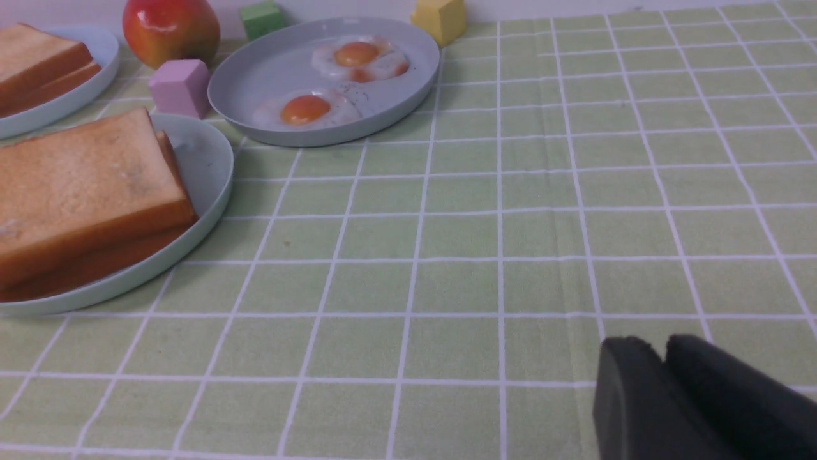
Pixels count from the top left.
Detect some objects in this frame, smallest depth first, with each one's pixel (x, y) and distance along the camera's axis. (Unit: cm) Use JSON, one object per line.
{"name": "toasted bread slice", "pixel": [67, 196], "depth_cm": 33.8}
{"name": "gray plate", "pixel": [205, 156], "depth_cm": 42.2}
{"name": "fried egg", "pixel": [319, 108], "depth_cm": 45.0}
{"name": "pink block", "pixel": [178, 87], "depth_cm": 45.2}
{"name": "red apple", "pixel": [157, 32], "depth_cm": 48.1}
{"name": "fried egg", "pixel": [364, 59], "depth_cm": 49.9}
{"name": "toasted bread slice", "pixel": [31, 58], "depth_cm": 50.5}
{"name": "toasted bread slice", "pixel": [58, 87], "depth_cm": 50.8}
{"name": "gray plate", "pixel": [277, 63], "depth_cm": 52.0}
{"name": "gray plate", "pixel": [103, 46], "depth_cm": 56.4}

